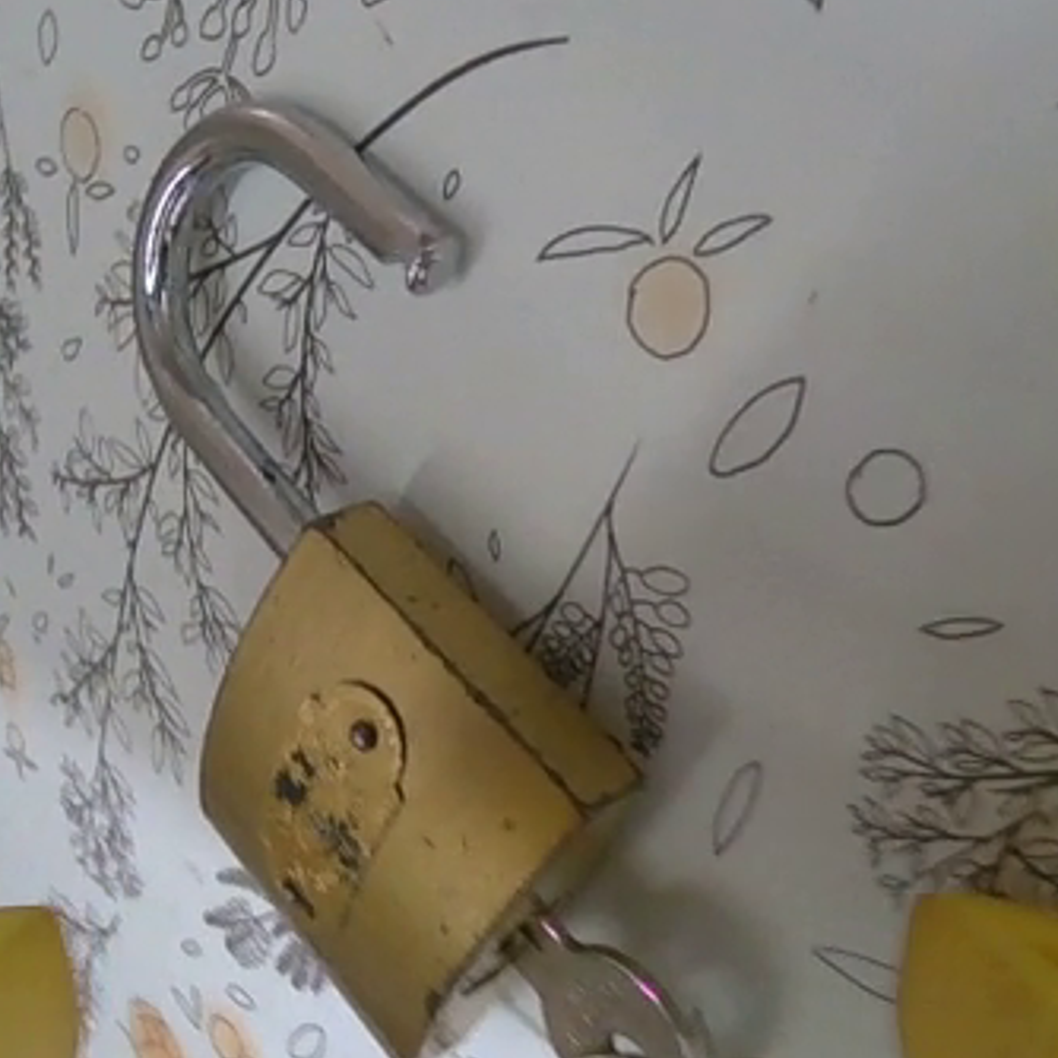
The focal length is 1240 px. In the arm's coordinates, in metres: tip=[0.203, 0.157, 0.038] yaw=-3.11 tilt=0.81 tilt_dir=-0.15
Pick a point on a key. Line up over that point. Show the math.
Key: pixel (609, 1040)
Going straight down, the gripper lands at: (700, 831)
Offset right in the image ≈ -0.005 m
Offset up in the image ≈ -0.021 m
Image right, in the arm's axes = (cos(yaw), sin(yaw)) = (cos(-3.11), sin(-3.11)) = (-1.000, -0.032)
Image up, in the arm's axes = (-sin(yaw), cos(yaw)) = (0.032, -1.000)
Move = offset right * image right + offset up * image up = -0.005 * (-1.000, -0.032) + (-0.021) * (0.032, -1.000) = (0.004, 0.021) m
New position = tip + move = (0.203, 0.157) + (0.004, 0.021) = (0.207, 0.178) m
Length of the move = sqrt(0.004^2 + 0.021^2) = 0.021 m
Already lined up (within 0.02 m)? 0.021 >= 0.02, so no
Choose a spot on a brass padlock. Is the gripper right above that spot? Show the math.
Brass padlock: pixel (407, 803)
Going straight down, the gripper lands at: (700, 831)
Offset right in the image ≈ -0.021 m
Offset up in the image ≈ 0.003 m
Image right, in the arm's axes = (cos(yaw), sin(yaw)) = (cos(-3.11), sin(-3.11)) = (-1.000, -0.032)
Image up, in the arm's axes = (-sin(yaw), cos(yaw)) = (0.032, -1.000)
Move = offset right * image right + offset up * image up = -0.021 * (-1.000, -0.032) + 0.003 * (0.032, -1.000) = (0.021, -0.002) m
New position = tip + move = (0.203, 0.157) + (0.021, -0.002) = (0.224, 0.155) m
Length of the move = sqrt(0.021^2 + (-0.002)^2) = 0.021 m
Lined up (within 0.02 m)? 0.021 >= 0.02, so no
